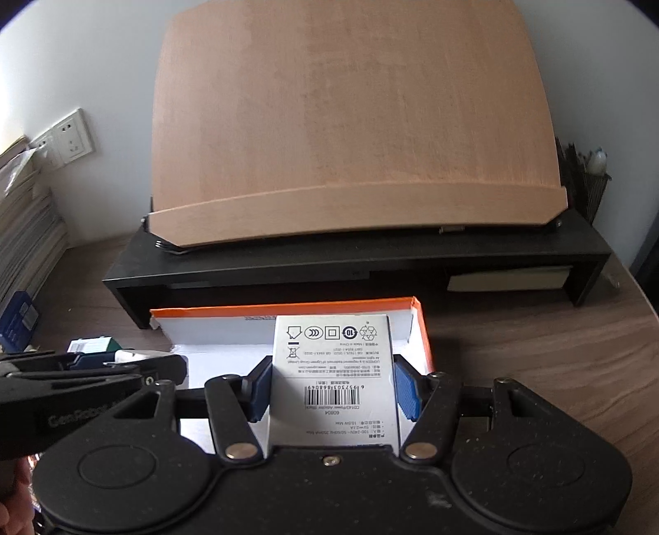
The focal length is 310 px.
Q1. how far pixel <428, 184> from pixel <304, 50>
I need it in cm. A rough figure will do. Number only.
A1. 17

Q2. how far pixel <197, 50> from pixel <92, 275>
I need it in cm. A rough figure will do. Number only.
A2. 37

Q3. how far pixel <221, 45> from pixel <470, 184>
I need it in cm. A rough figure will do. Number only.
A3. 26

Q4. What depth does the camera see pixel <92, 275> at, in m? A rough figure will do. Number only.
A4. 0.38

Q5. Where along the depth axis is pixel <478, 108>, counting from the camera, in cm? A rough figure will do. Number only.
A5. 21

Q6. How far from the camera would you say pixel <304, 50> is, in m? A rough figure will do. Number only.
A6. 0.21

